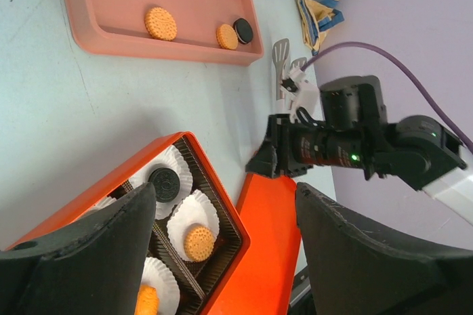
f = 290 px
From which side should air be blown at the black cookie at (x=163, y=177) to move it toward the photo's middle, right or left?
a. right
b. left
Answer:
b
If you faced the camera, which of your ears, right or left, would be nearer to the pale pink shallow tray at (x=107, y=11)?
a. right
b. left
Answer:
a
